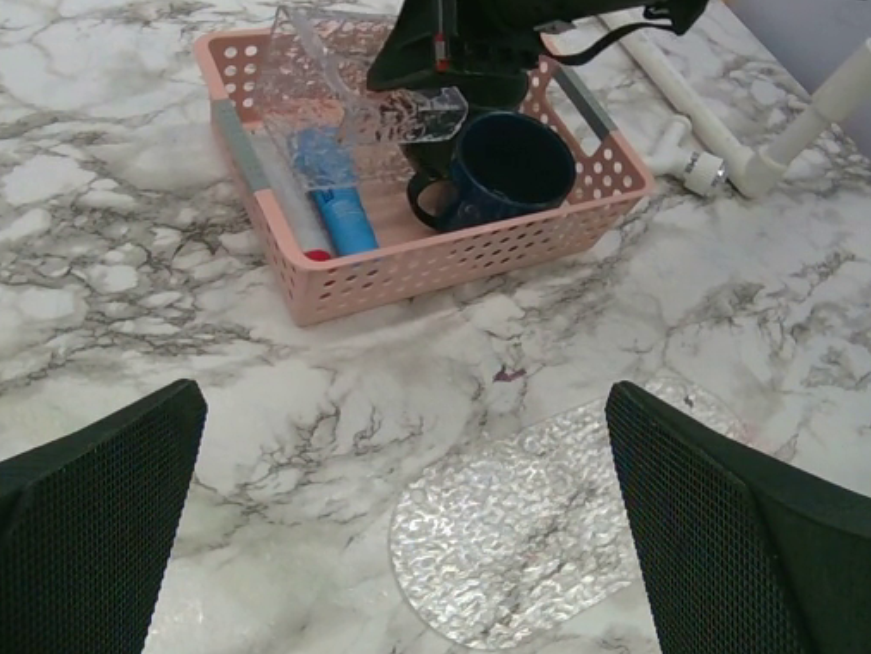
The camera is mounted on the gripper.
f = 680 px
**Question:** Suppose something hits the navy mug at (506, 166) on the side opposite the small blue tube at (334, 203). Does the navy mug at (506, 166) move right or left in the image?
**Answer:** Left.

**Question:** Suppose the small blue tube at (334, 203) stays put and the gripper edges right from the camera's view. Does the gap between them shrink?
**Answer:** No.

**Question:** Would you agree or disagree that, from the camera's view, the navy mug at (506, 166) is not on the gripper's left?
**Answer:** Agree.

